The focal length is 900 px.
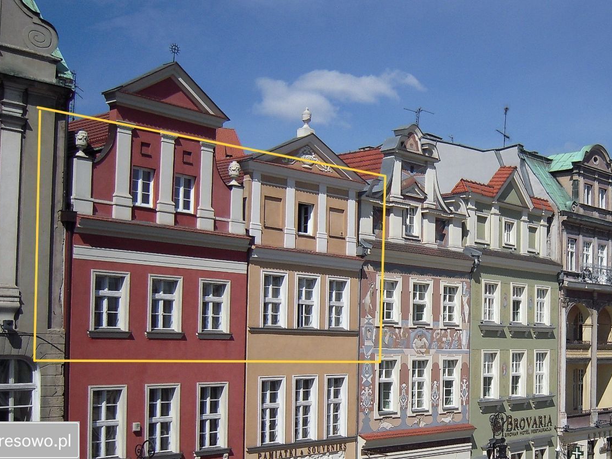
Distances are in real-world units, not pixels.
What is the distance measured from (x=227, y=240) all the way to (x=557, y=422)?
21.0 meters

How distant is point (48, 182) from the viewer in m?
23.4

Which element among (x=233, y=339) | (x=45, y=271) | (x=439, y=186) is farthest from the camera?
(x=439, y=186)

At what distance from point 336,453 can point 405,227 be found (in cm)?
878

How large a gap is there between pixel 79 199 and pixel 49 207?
0.96 meters

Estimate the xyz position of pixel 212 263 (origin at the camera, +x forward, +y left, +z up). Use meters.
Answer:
(27.19, 2.83, -1.02)

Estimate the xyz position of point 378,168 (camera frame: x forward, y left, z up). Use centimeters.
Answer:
(3363, -270, 227)

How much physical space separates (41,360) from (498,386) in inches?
817

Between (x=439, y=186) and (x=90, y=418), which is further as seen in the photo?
(x=439, y=186)

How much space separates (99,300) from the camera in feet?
80.8

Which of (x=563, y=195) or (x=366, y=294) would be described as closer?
(x=366, y=294)

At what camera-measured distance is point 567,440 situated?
41.3 m

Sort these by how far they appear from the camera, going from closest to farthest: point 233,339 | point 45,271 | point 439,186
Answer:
point 45,271 → point 233,339 → point 439,186

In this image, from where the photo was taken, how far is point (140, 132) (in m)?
25.6

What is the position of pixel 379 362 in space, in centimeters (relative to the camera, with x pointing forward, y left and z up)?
(3216, -264, -475)

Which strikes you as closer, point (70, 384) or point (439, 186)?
point (70, 384)

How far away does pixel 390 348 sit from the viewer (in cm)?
3256

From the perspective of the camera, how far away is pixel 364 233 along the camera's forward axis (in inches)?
1260

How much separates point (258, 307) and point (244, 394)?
9.02 ft

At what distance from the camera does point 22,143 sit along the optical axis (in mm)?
22931

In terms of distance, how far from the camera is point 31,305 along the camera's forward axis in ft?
75.1

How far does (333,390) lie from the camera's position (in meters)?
30.6

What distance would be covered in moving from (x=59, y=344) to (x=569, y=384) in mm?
27942
